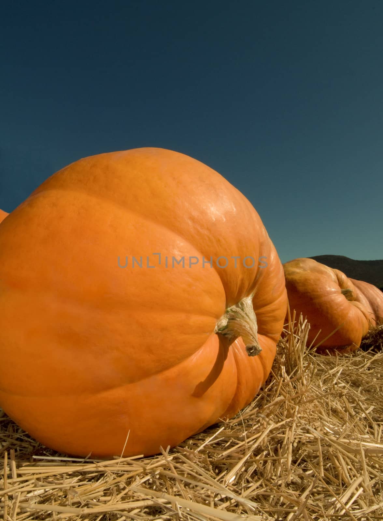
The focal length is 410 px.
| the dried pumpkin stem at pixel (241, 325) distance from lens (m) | 0.83 |
